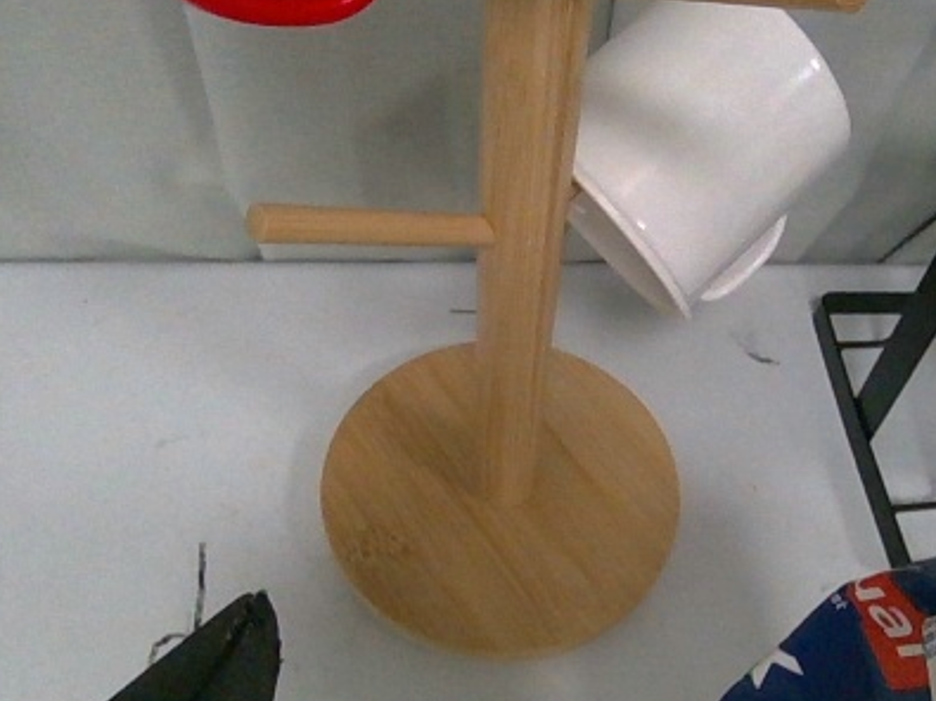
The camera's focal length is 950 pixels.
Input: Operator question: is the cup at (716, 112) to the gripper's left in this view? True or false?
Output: false
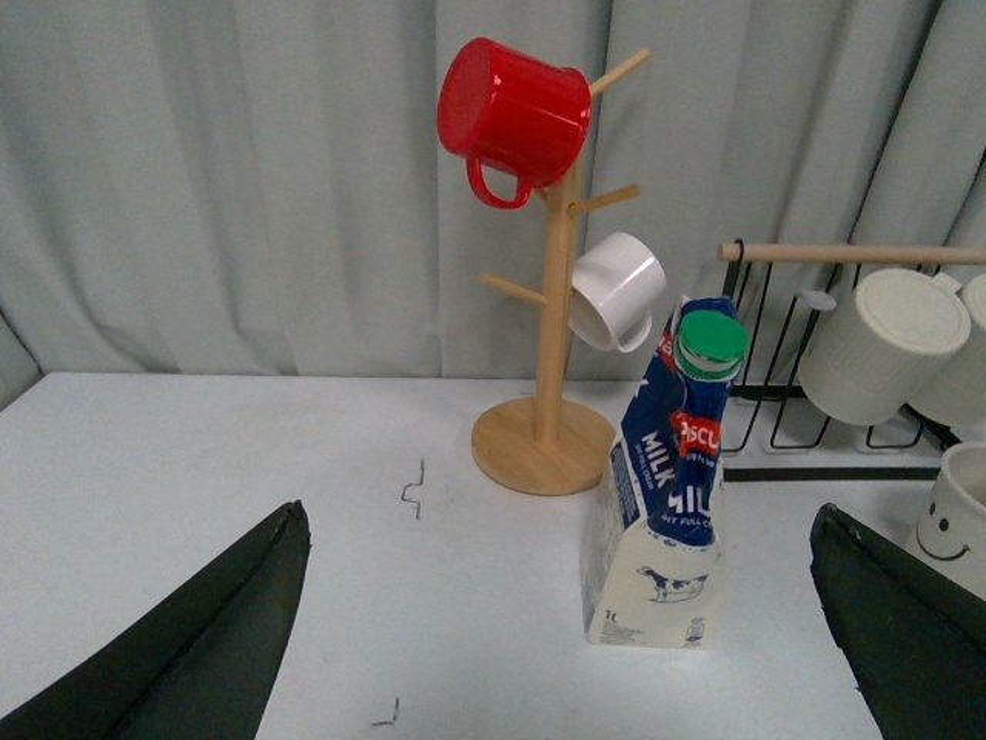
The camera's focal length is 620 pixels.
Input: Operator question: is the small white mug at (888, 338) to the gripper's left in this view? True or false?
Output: false
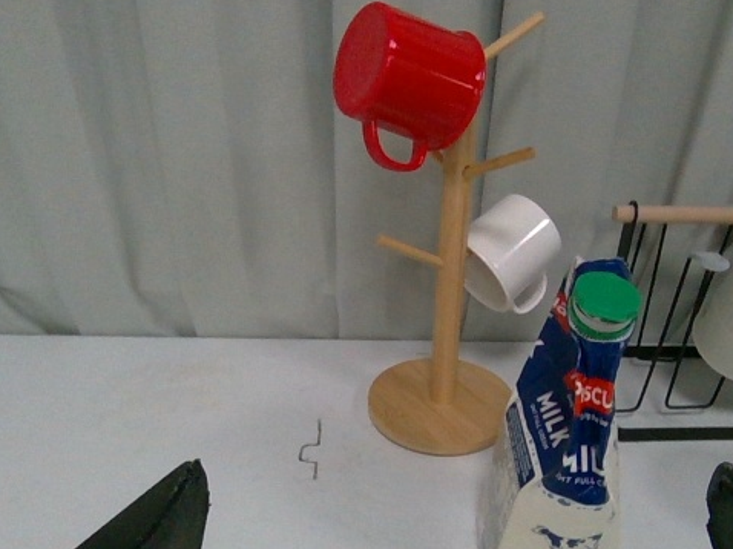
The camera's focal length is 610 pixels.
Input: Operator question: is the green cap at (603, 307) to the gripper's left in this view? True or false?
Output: false
